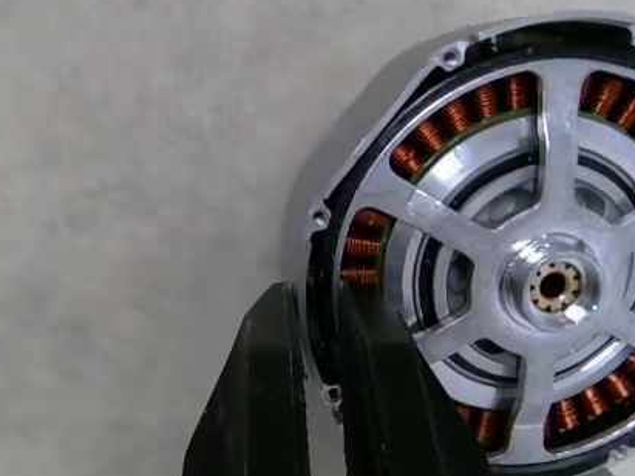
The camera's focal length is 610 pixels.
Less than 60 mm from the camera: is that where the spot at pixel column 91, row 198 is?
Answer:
no
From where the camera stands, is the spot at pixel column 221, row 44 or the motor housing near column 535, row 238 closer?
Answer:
the motor housing near column 535, row 238
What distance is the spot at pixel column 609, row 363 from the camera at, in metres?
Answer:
0.109 m
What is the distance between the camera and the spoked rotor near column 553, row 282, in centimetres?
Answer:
10.3 cm
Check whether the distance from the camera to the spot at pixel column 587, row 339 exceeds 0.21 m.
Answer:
no
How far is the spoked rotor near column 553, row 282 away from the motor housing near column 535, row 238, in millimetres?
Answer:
9 mm
